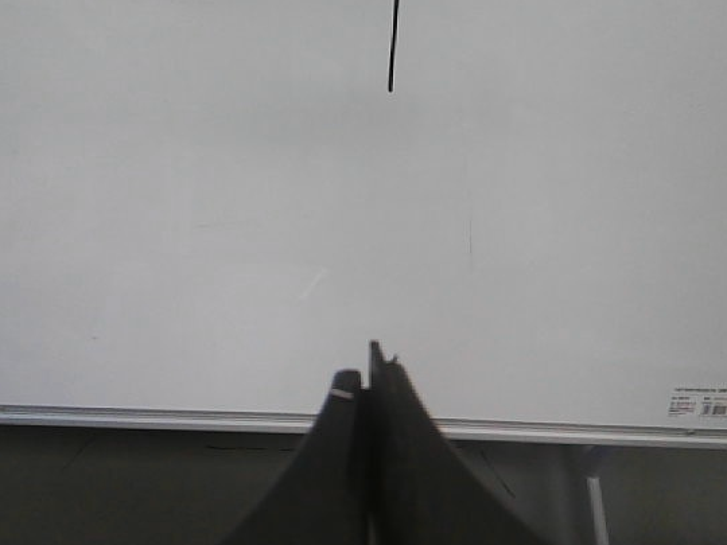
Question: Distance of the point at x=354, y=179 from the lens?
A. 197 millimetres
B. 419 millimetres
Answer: B

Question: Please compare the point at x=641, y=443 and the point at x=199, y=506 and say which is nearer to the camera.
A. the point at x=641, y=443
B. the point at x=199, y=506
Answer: A

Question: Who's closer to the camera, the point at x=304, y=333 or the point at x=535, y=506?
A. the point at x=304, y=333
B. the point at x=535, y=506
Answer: A

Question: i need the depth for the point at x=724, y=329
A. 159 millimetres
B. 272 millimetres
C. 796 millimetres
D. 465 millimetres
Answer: D

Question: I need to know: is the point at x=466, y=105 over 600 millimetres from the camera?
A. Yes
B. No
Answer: B

